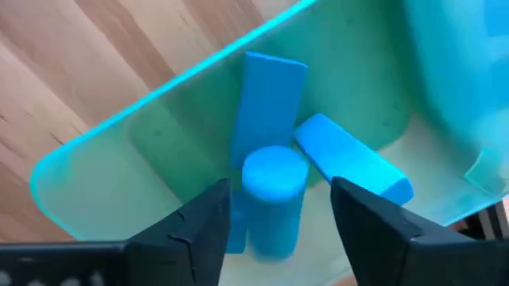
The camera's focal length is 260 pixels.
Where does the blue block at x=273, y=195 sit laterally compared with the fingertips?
left 0.4 centimeters
